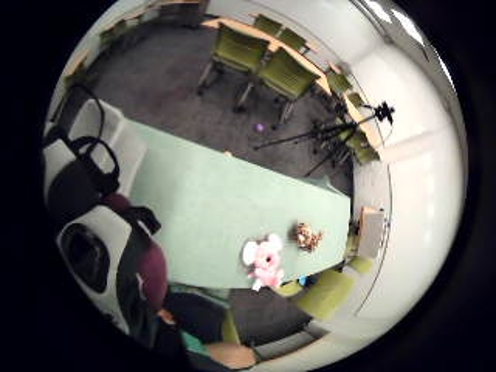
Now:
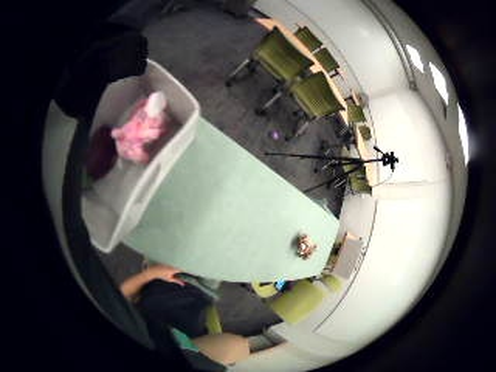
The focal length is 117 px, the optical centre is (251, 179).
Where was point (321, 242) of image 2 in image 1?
[329, 226]
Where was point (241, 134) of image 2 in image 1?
[223, 136]
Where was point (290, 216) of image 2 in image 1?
[275, 204]
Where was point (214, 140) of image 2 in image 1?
[162, 144]
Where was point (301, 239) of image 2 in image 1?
[298, 229]
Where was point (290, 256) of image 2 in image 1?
[291, 252]
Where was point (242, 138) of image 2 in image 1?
[225, 140]
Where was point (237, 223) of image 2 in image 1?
[205, 224]
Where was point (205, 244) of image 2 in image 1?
[176, 250]
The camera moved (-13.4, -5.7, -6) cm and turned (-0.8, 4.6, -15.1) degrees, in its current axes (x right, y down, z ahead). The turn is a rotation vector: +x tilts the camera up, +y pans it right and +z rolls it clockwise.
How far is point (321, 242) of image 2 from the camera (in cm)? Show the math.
In image 1: (329, 226)
Lens distortion: too large to triangulate
Depth ≈ 60.2 cm
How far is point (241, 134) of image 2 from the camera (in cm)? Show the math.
In image 1: (223, 136)
Lens distortion: small
Corrected for the turn = (223, 136) rotated by (0.8, -4.6, 15.1) degrees = (226, 126)
Parallax in x = 226 − 241 = -15 px
Pixels from centre = 226 − 251 = -25 px
Depth = (focal length × move right − pixels from centre × move ahead) ÷ parallax = (117 × (-13.4) − (-25) × (-6)) ÷ (-15) = (-1567.8 − 150) ÷ (-15) = -1717.8 ÷ (-15) = 114.5 cm
